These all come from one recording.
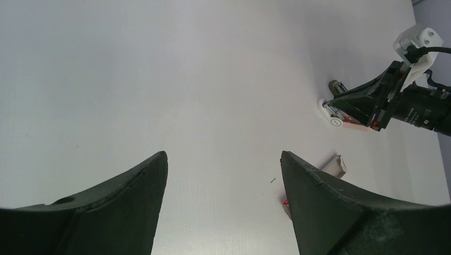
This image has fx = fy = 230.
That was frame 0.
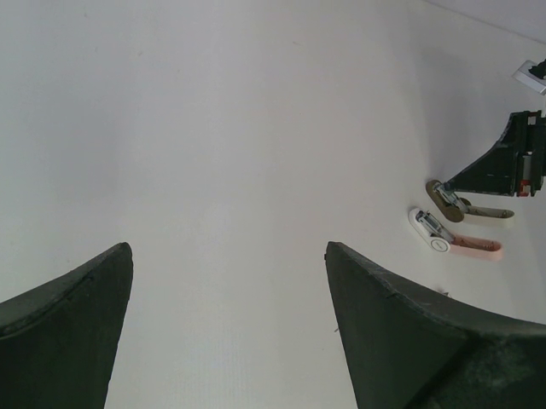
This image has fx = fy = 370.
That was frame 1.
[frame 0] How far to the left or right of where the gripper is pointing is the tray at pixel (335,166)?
22.1 cm to the right.
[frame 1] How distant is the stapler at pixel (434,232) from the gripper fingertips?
~41.9 cm.
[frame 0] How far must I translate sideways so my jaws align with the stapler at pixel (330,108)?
21.0 cm to the right.
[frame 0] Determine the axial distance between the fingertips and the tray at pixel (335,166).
~15.1 cm.
